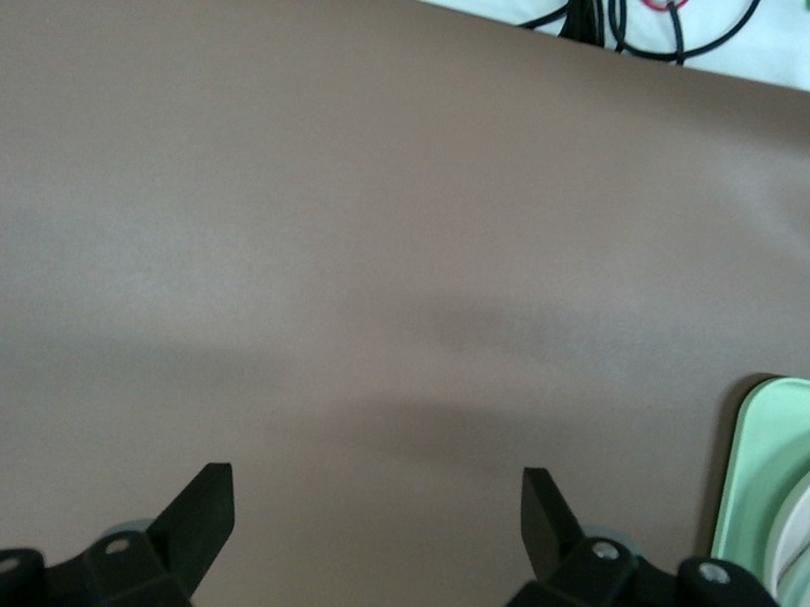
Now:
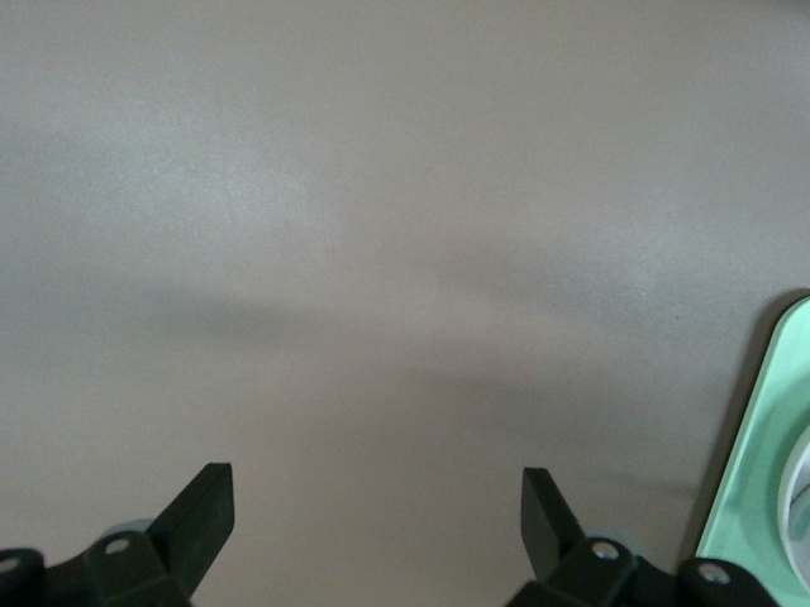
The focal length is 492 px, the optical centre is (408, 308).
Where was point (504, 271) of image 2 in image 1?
[484, 369]
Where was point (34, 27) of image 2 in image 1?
[23, 155]
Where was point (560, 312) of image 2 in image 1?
[540, 407]
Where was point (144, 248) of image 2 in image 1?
[125, 362]
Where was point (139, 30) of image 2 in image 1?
[127, 155]
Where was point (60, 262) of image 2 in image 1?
[34, 380]
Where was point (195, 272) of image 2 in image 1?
[177, 384]
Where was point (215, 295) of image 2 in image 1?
[198, 406]
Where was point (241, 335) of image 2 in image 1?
[224, 446]
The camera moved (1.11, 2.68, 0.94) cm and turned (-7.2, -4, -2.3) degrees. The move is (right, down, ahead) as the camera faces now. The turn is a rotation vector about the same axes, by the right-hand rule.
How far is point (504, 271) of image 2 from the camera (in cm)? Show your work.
Same point in image 1: (484, 369)
Lens distortion: small
Without the rotation = (484, 369) rotated by (7.2, 4, 2.3) degrees = (518, 311)
Shift in y = 311 - 271 = 40 px
Pixels from centre = 311 - 308 = 3 px
Depth = (focal length * move down - pixels from centre * move ahead) / shift = (492 * 2.68 - 3 * 0.94) / 40 = (1318.56 - 2.82) / 40 = 1315.74 / 40 = 32.9 cm
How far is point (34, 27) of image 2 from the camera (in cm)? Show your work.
Same point in image 1: (23, 155)
Lens distortion: small
Without the rotation = (23, 155) rotated by (7.2, 4, 2.3) degrees = (66, 79)
Shift in y = 79 - 27 = 52 px
Pixels from centre = 79 - 308 = -229 px
Depth = (focal length * move down - pixels from centre * move ahead) / shift = (492 * 2.68 - (-229) * 0.94) / 52 = (1318.56 - (-215.26)) / 52 = 1533.82 / 52 = 29.5 cm
